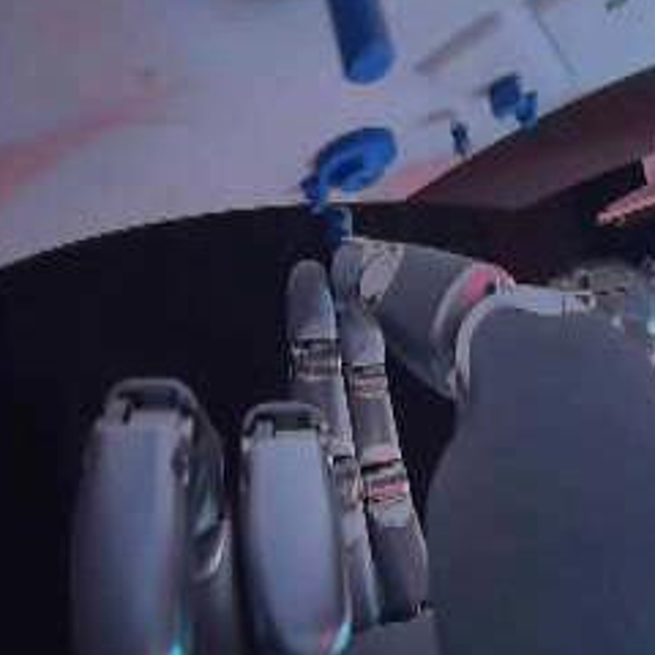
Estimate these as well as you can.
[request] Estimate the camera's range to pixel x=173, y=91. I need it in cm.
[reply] 15.0 centimetres
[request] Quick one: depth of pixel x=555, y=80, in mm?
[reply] 213 millimetres
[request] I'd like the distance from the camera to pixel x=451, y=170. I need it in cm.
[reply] 37.0 centimetres
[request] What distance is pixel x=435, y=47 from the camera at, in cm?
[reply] 17.3 centimetres
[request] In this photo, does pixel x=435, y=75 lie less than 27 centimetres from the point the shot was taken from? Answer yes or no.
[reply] yes
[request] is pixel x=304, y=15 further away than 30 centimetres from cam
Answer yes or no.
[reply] no
